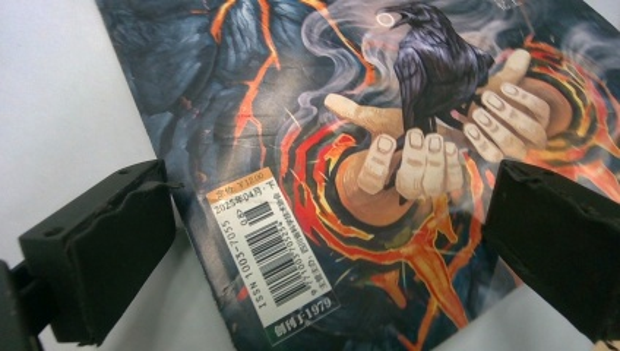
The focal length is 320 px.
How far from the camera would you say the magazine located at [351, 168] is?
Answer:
Around 9.9 cm.
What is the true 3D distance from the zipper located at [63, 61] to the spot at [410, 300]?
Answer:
Not in this picture.
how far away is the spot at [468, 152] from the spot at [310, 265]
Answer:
Around 6.5 cm.
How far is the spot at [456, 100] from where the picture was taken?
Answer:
Around 11.6 cm.
